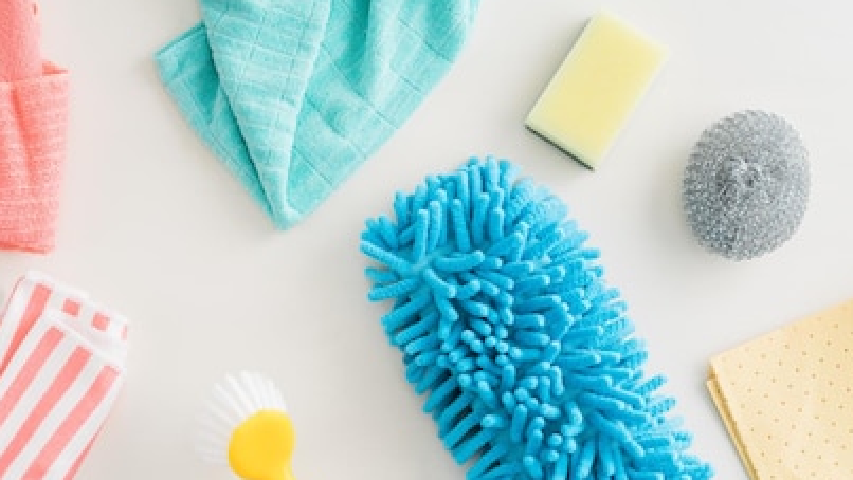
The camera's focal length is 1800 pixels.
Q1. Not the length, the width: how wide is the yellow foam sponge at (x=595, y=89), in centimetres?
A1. 5.4

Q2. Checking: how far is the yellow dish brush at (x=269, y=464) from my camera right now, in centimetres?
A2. 109.2

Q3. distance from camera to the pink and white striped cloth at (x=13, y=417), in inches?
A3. 44.1

